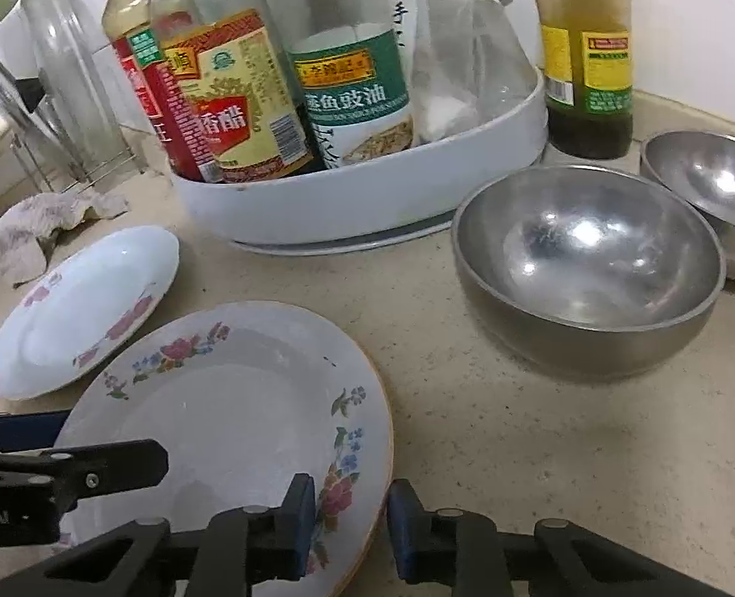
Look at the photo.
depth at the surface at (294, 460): 16.5 cm
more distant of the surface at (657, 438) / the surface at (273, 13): the surface at (273, 13)
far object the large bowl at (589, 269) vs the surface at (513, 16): the surface at (513, 16)
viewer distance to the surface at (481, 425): 18.7 cm
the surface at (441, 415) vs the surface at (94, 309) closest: the surface at (441, 415)
